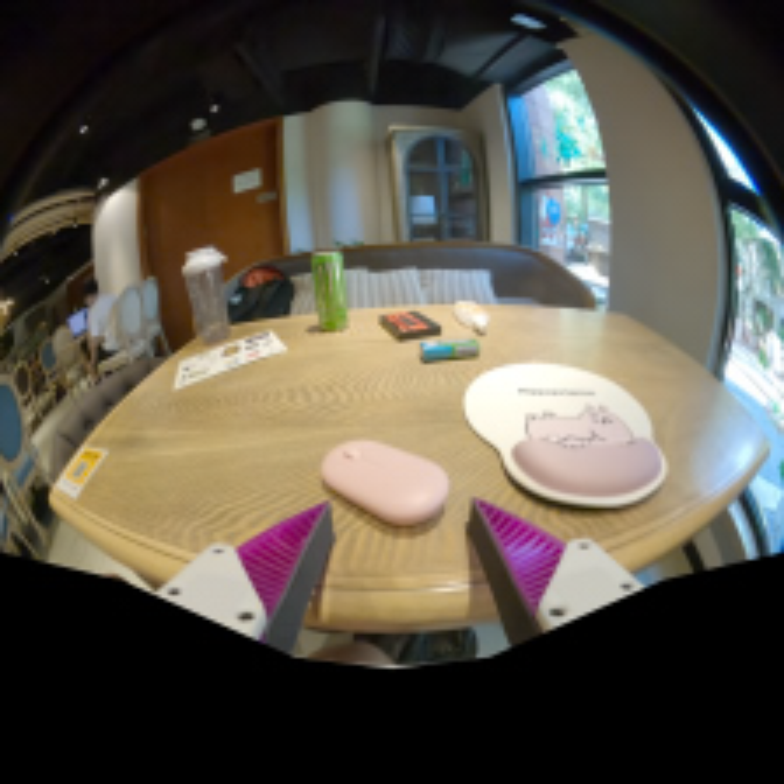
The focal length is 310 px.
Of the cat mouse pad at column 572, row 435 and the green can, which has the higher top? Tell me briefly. It's the green can.
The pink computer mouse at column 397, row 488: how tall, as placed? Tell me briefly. It's 0.023m tall.
